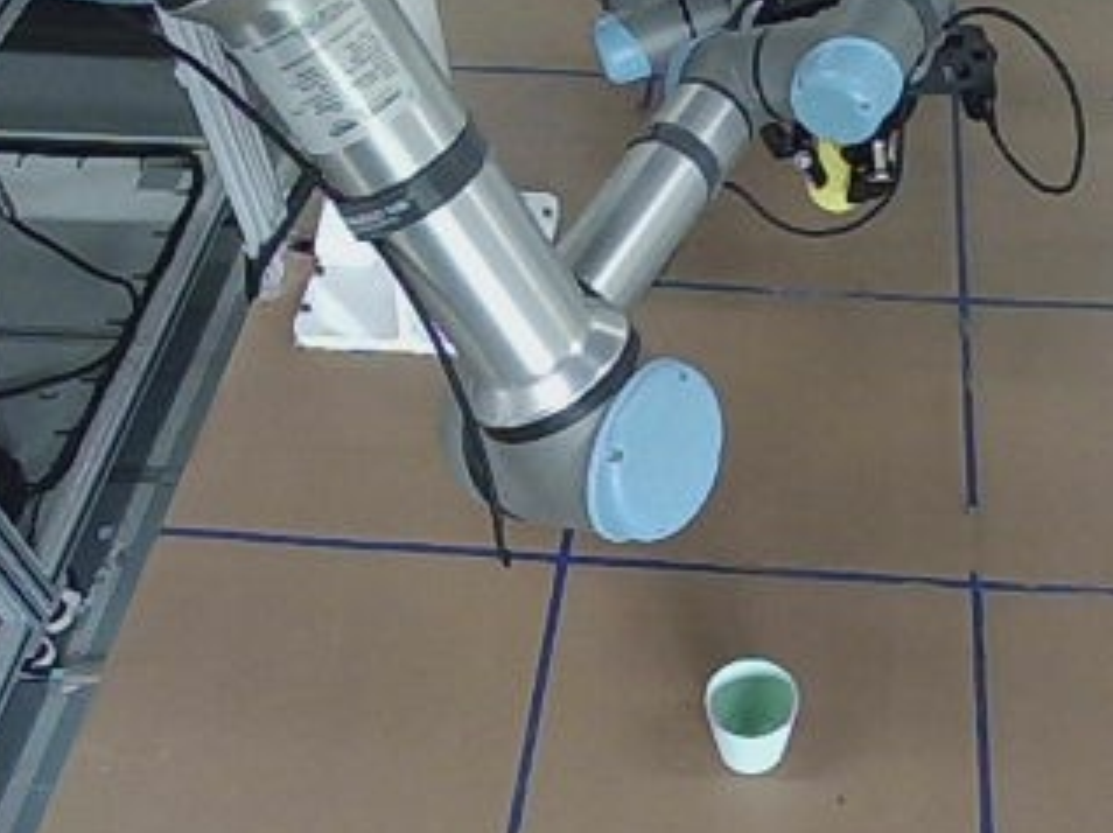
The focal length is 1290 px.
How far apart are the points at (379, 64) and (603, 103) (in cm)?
107.8
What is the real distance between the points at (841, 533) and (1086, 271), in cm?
49.5
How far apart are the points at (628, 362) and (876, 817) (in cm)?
48.5
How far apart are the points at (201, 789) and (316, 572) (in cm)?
23.8
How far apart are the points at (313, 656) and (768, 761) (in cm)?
43.1
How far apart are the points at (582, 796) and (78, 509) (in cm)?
153.6
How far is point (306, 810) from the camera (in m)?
1.100
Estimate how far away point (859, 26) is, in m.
0.971
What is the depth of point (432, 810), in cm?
110.0
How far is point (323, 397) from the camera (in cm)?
137.5
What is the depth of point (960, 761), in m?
1.125
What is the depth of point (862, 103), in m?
0.971
